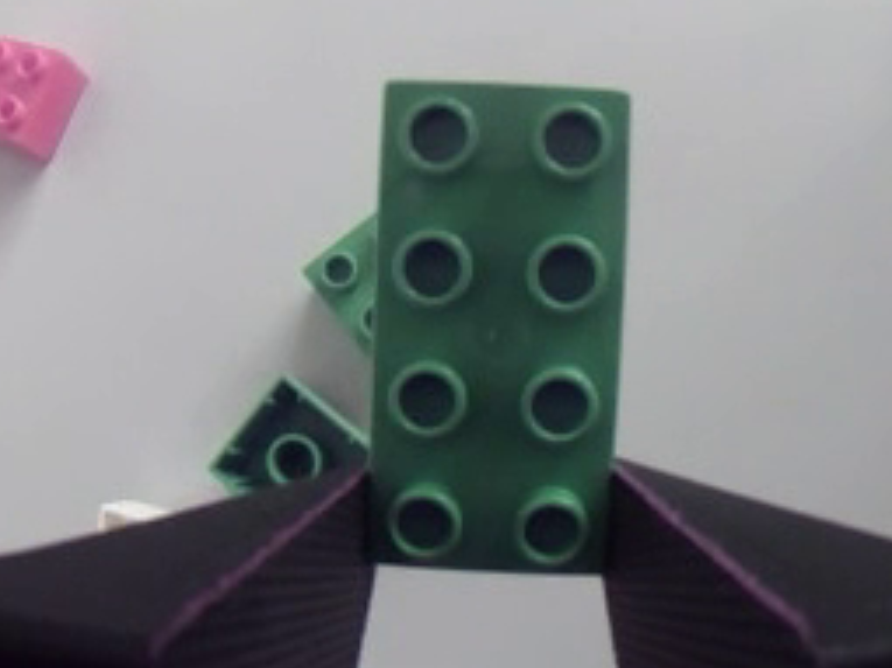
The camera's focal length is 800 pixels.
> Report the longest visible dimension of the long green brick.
~5.9 centimeters
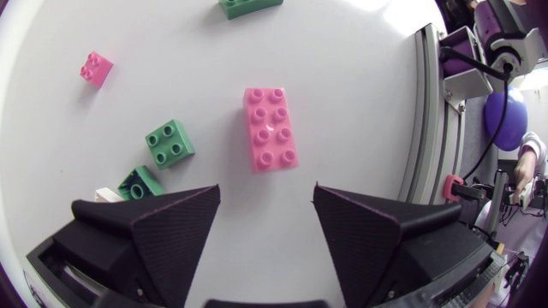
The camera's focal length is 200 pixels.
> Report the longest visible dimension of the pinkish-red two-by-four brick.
~6.3 centimeters
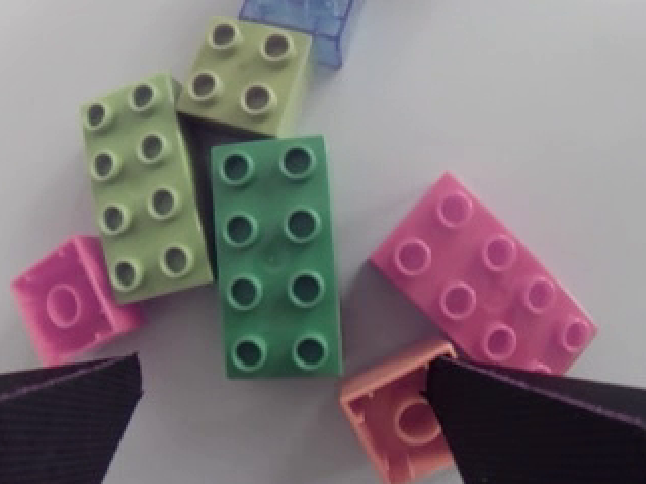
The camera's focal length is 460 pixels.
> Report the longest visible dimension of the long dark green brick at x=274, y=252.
~6.0 centimeters
